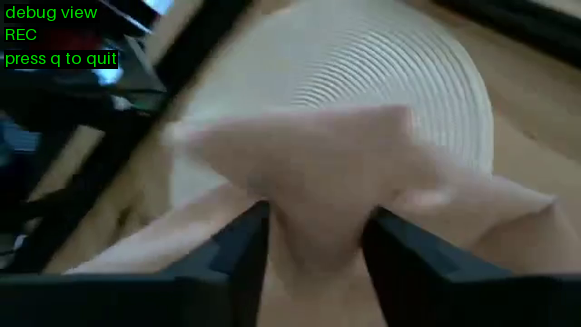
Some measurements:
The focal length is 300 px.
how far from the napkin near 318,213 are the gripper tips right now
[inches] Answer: 0.2
